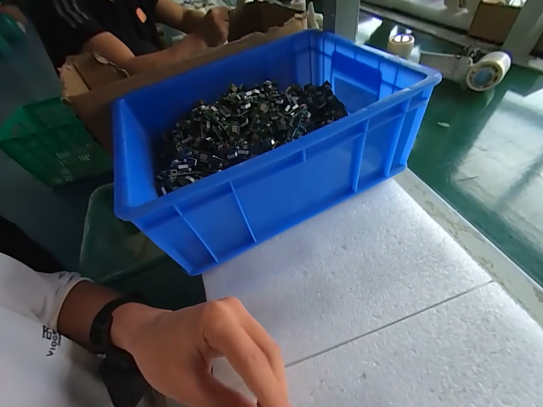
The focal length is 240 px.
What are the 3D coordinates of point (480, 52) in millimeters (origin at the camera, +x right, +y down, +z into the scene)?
(428, -310, 499)

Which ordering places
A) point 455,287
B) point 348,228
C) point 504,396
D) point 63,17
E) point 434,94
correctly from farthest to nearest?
point 63,17 > point 434,94 > point 348,228 > point 455,287 > point 504,396

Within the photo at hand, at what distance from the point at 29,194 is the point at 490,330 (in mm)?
2596

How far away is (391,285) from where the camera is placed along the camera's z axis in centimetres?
24.5

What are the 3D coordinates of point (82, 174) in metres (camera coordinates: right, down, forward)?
(-1.395, -0.214, 1.801)

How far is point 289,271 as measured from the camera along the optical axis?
0.271 meters

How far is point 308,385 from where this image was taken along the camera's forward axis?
20.3cm

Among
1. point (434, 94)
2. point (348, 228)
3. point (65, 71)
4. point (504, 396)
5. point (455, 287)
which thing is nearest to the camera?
point (504, 396)

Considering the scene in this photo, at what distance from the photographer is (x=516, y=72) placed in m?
0.543

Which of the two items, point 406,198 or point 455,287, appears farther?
point 406,198

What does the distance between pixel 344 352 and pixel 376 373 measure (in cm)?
2.8

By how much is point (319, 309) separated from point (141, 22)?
3.715ft

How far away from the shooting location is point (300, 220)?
12.31 inches

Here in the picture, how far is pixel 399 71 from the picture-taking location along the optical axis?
27.7 centimetres

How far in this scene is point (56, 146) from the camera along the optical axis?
1.706m

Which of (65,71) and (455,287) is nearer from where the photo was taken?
(455,287)

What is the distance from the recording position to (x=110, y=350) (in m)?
0.241

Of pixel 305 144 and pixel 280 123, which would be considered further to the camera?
pixel 280 123

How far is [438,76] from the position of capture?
9.52 inches

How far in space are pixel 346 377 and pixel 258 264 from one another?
135 mm

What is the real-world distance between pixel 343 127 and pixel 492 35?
73.8 centimetres

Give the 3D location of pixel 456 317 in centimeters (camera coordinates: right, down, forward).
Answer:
(16.5, 10.2, 21.7)

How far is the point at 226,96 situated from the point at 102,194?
3.048 feet
